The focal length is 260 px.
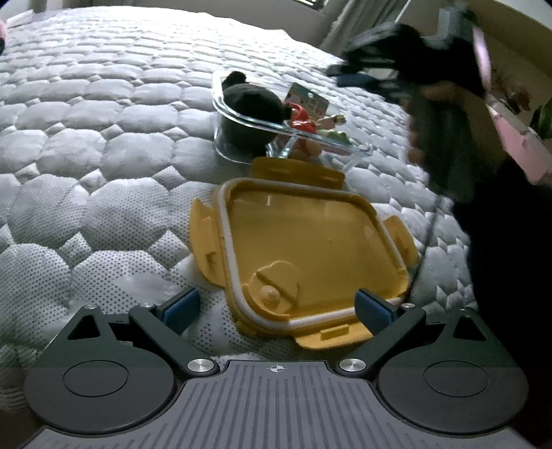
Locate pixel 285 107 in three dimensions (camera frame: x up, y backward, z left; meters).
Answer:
(0.124, -0.249, -0.009)

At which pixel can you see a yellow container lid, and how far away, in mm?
(311, 249), 212 mm

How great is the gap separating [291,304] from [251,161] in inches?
5.94

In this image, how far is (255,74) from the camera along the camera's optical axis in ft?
1.495

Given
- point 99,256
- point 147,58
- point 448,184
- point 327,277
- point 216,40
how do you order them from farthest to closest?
point 216,40
point 147,58
point 327,277
point 448,184
point 99,256

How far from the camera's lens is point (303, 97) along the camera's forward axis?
11.71 inches

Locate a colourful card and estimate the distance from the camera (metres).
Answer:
[309, 98], 0.301 metres

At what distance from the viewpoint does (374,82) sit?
0.245 metres

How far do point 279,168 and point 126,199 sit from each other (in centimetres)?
14.3

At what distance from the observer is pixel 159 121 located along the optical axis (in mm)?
246

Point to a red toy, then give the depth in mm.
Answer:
[302,119], 281 mm

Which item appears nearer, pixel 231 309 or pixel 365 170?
pixel 231 309

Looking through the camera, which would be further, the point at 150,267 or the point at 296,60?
the point at 296,60

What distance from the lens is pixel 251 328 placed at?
0.152 metres

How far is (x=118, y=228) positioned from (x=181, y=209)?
0.168ft

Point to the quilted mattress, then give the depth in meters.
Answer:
[104, 138], 0.200 meters

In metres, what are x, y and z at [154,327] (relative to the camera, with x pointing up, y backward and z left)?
(-0.034, -0.076, 0.041)

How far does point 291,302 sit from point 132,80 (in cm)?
35.9

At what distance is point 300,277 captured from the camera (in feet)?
0.619

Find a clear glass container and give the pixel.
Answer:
[228, 145]

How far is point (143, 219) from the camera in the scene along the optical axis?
0.167 metres

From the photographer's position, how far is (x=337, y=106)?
19.98 inches
